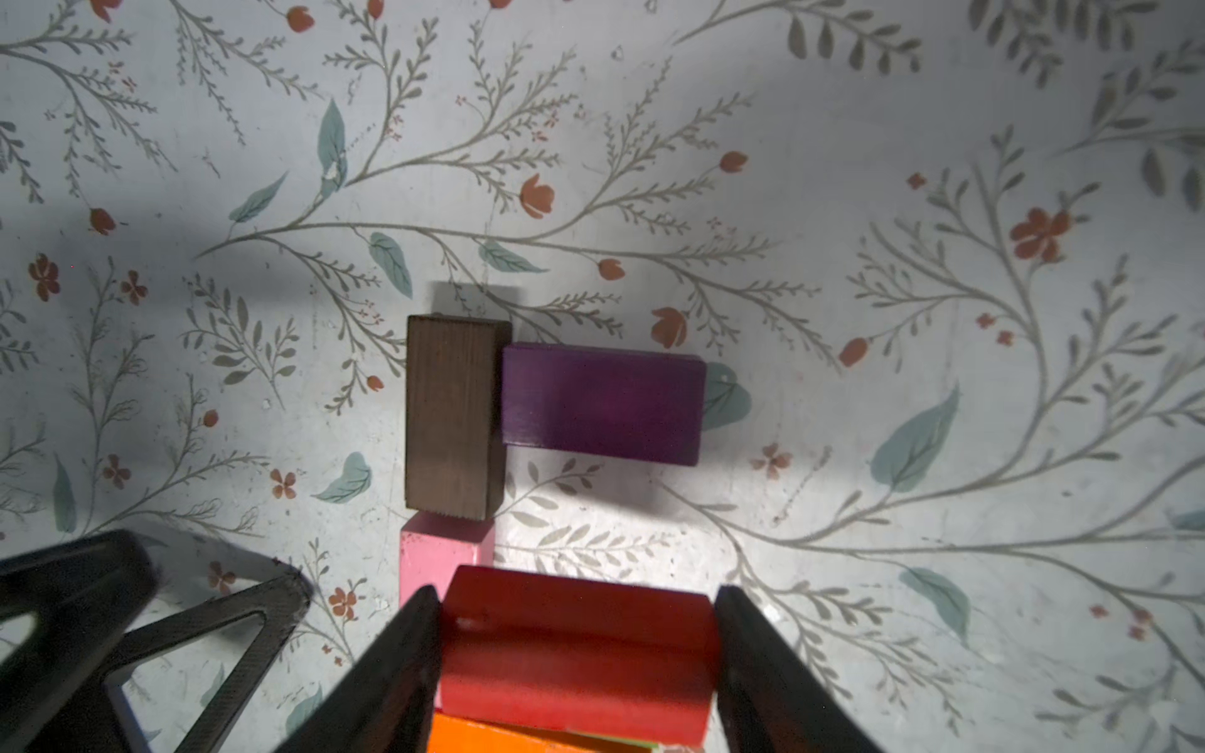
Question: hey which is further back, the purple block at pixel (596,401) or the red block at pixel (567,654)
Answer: The purple block.

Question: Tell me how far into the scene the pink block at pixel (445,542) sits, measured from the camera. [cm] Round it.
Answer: 14 cm.

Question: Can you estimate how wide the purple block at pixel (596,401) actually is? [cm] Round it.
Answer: 3 cm.

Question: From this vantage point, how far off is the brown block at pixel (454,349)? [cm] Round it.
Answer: 13 cm.

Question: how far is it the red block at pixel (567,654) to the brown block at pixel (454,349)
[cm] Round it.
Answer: 8 cm.

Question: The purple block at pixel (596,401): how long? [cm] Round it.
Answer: 6 cm.

